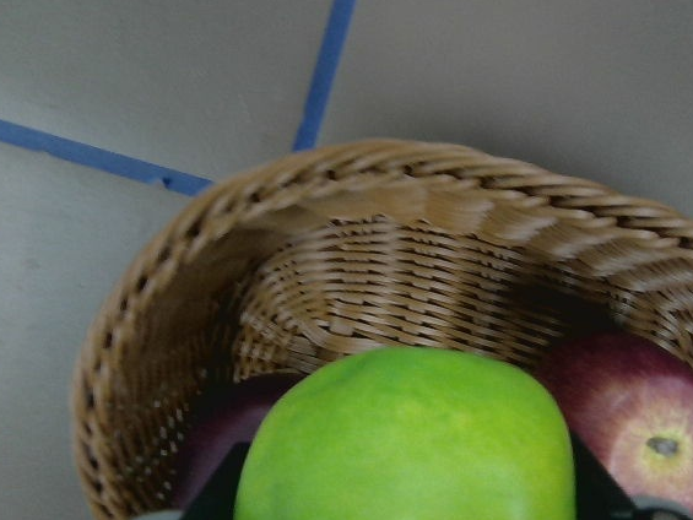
Pick the nearer of the spot at pixel (77, 283) and the spot at pixel (453, 421).
The spot at pixel (453, 421).
What's the z-distance of the spot at pixel (340, 109) from the camera? Give it in millimeters. Roughly is fine. Say it as you would aloud.
Two hundred sixty-three millimetres.
Tell me how far it is between the spot at pixel (340, 109) and the spot at pixel (16, 362). Give it in millimeters. Roughly is fine. Say it as you would aloud.
Two hundred six millimetres.
depth from camera for the spot at pixel (16, 362)
Give it in millimeters. Roughly is fine. Say it as you would aloud.
Two hundred ninety-two millimetres.
So which is further, the spot at pixel (57, 202) or the spot at pixel (122, 339)?
The spot at pixel (57, 202).
does the camera sit more than 180 millimetres from the spot at pixel (212, 455)
Yep.
